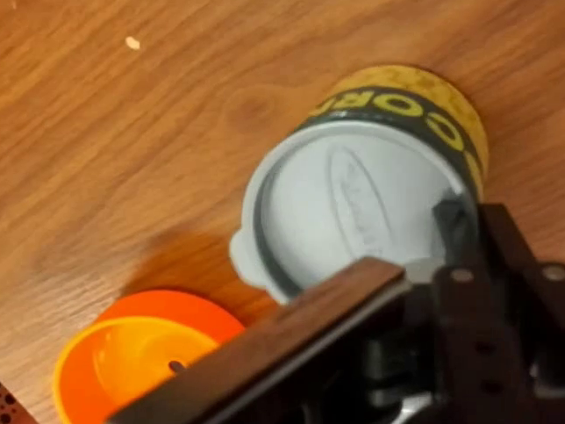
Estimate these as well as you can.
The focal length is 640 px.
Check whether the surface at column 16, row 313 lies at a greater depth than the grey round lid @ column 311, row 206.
Yes
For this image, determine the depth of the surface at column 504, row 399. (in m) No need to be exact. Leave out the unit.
0.08
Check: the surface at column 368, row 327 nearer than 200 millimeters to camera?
Yes
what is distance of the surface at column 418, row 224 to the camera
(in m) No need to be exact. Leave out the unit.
0.18
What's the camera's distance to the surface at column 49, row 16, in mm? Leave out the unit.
246
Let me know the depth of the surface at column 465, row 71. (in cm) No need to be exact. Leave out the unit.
20
